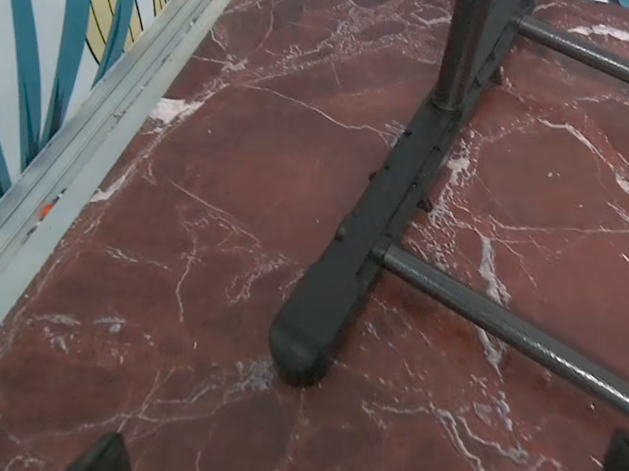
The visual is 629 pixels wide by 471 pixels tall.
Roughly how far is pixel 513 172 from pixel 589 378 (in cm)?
11.8

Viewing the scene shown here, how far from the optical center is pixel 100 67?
38.2 cm

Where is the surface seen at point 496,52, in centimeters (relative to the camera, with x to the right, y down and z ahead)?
(11.5, -10.8, 27.9)

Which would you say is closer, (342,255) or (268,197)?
(342,255)

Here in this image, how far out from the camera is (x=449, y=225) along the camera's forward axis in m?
0.258

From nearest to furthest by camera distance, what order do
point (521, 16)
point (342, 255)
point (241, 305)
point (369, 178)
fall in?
point (342, 255)
point (241, 305)
point (369, 178)
point (521, 16)

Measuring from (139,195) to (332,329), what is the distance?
0.452 feet

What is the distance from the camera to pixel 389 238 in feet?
0.744

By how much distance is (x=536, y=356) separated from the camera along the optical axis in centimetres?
20.7

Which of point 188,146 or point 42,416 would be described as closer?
point 42,416

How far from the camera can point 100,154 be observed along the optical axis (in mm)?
299

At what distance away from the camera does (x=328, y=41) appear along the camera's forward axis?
0.333 metres

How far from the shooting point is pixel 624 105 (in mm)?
296

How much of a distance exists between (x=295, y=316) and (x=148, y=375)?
7.3cm

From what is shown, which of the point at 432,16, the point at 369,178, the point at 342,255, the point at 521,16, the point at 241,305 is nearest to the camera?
the point at 342,255

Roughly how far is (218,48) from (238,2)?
5.1 cm

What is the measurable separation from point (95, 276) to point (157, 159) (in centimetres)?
7.1

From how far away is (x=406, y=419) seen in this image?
0.215 meters

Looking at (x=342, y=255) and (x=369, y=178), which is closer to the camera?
(x=342, y=255)

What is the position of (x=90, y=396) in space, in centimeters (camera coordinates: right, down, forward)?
(-9.6, 6.4, 22.9)

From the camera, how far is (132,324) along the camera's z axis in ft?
0.796

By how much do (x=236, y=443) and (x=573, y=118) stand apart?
26.4 cm

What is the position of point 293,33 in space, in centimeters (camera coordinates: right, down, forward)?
(-1.4, -13.9, 33.8)
